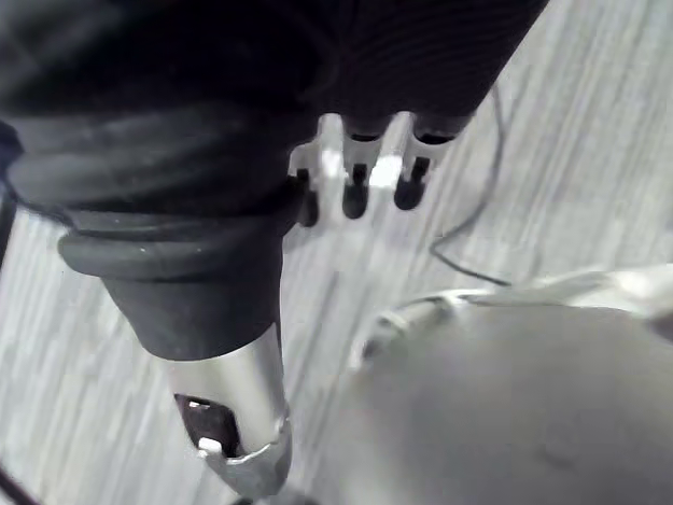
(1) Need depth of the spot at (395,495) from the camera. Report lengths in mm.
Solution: 168 millimetres
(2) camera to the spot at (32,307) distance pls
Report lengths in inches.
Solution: 35.5 inches
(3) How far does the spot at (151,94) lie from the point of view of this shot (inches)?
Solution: 1.8 inches
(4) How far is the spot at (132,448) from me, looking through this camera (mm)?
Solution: 714 millimetres
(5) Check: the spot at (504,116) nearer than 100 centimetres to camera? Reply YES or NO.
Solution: YES
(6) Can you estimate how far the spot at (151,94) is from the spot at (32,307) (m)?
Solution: 1.216 metres
